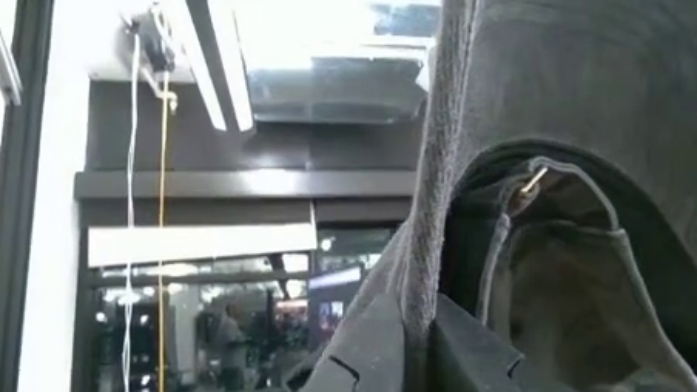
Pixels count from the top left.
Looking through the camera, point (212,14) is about 215.8 cm away.
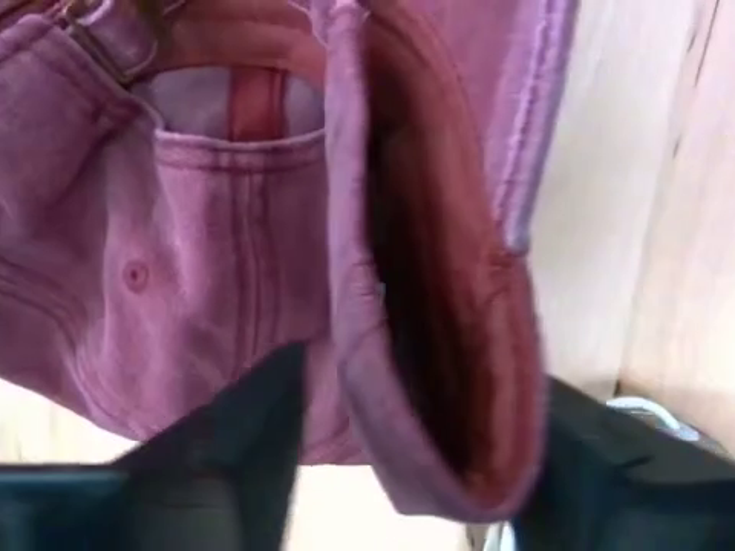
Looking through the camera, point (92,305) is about 14.2 cm away.
